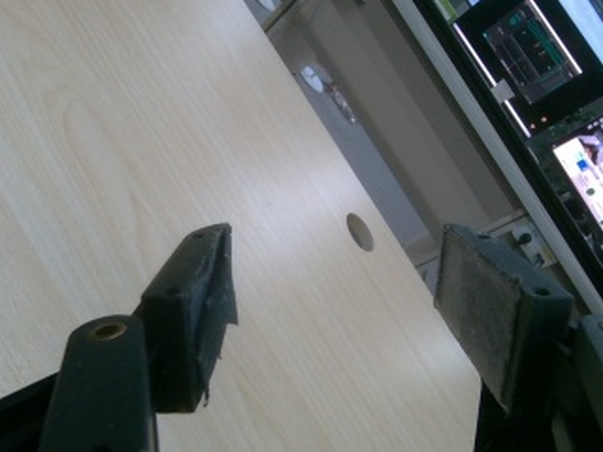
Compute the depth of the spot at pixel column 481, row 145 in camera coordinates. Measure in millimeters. 1659 millimeters
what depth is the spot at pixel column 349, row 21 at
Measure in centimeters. 180 centimeters
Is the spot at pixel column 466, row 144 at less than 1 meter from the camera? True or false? False
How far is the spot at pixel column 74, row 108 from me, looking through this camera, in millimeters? 252 millimeters
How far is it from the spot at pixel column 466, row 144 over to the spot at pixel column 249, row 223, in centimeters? 157 centimeters
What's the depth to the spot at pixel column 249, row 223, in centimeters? 33 centimeters
